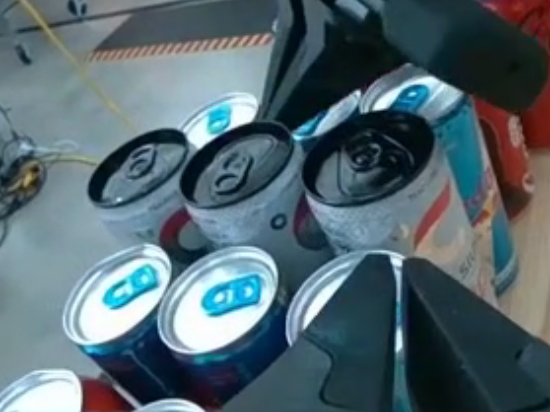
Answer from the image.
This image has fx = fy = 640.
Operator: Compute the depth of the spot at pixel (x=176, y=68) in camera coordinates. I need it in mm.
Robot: It's 3041 millimeters away.
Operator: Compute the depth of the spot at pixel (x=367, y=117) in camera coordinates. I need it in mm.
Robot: It's 262 millimeters away.
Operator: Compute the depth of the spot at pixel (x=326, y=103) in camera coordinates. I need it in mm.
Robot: It's 292 millimeters away.
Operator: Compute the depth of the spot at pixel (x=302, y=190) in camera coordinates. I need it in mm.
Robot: It's 261 millimeters away.
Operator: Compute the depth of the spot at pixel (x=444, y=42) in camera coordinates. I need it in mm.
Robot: It's 197 millimeters away.
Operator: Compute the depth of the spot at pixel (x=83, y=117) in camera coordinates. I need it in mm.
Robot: It's 3062 millimeters away.
